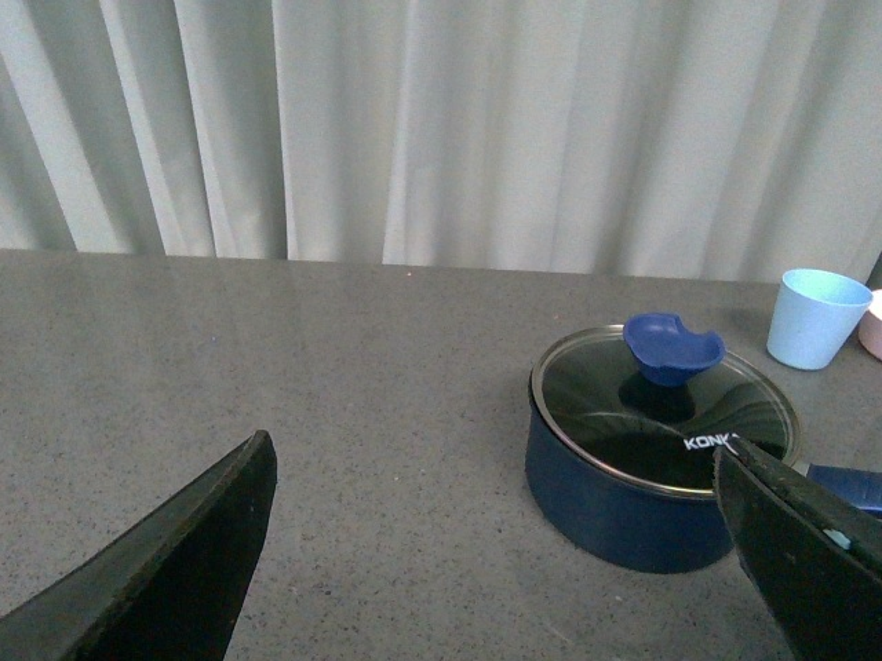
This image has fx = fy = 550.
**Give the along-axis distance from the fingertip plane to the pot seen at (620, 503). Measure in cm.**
15.0 centimetres

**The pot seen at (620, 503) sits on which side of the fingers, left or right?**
right

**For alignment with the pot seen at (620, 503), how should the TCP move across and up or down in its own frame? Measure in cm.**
right 9.7 centimetres / down 17.3 centimetres

